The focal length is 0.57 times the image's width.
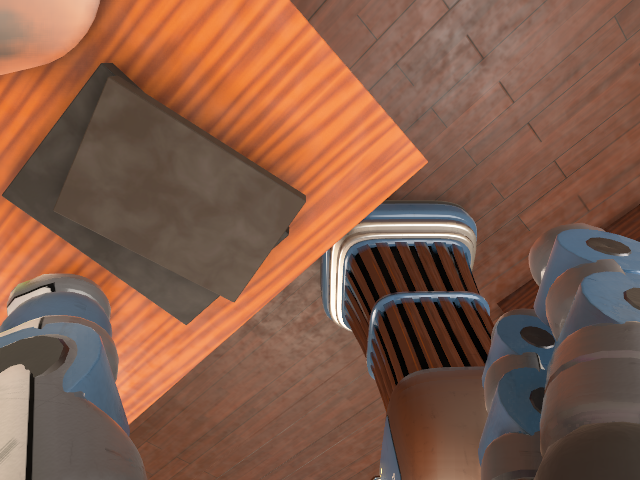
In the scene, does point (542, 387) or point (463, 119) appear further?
point (463, 119)

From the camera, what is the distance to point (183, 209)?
0.48m

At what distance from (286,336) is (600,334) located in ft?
5.28

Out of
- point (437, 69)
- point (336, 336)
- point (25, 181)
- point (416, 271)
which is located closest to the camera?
point (25, 181)

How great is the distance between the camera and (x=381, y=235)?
1.17m

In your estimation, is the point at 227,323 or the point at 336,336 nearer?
the point at 227,323

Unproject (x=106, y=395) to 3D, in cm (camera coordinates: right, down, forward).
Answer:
(-4.3, 3.1, 7.5)

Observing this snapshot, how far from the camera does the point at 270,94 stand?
0.47 meters

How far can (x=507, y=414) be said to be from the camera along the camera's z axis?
3.21 inches

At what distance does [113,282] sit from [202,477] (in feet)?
6.28

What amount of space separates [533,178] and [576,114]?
0.24 m

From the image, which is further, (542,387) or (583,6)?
(583,6)

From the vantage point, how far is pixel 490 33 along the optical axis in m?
1.12

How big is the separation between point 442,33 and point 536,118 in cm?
43.0

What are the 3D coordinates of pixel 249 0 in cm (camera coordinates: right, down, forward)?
(-8.0, -27.2, 42.3)

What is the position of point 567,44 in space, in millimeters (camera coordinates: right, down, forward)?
(759, -600, 1143)

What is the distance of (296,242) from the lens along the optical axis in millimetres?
561

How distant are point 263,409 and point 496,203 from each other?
4.584ft

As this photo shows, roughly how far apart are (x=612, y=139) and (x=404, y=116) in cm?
73.2

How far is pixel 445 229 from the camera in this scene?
3.949 ft

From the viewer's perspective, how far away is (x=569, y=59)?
116.2 centimetres

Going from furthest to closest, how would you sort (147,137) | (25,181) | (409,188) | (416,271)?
(409,188) > (416,271) > (25,181) > (147,137)

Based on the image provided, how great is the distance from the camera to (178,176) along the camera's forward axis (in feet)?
1.50
